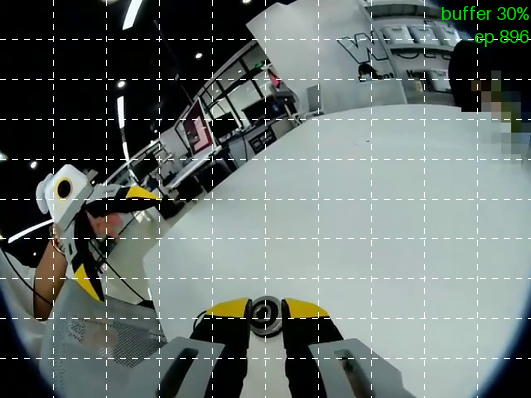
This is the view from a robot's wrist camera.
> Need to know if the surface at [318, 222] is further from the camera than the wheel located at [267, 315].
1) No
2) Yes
2
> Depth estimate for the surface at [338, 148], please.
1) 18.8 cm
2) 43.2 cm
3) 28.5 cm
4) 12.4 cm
2
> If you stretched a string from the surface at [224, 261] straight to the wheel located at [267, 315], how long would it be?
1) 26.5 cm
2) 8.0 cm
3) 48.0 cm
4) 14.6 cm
4
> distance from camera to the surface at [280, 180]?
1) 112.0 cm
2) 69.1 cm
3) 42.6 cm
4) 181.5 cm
3
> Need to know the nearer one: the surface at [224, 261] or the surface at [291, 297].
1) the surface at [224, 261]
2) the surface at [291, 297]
2
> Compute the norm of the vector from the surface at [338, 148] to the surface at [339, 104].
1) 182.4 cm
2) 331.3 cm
1
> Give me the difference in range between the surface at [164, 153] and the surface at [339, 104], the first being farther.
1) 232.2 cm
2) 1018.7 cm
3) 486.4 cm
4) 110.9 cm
1
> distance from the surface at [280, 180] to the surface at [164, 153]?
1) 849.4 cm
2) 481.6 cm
2
